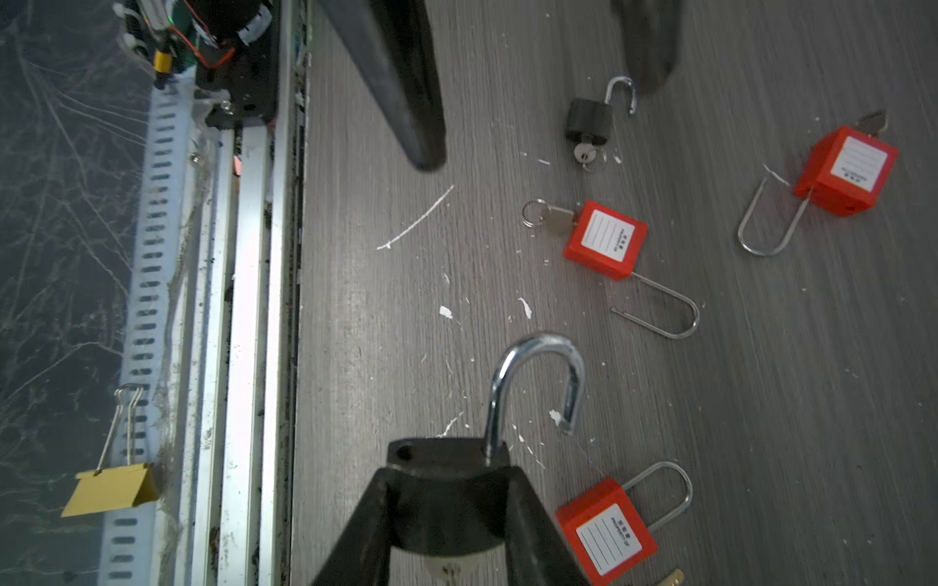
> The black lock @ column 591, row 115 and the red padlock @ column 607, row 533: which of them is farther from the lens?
Out of the black lock @ column 591, row 115 and the red padlock @ column 607, row 533, the one further from the camera is the black lock.
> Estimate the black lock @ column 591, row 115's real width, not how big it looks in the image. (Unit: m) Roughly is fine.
The real width of the black lock @ column 591, row 115 is roughly 0.03 m.
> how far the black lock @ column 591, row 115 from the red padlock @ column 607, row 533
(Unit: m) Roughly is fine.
Between the black lock @ column 591, row 115 and the red padlock @ column 607, row 533, the distance is 0.28 m.
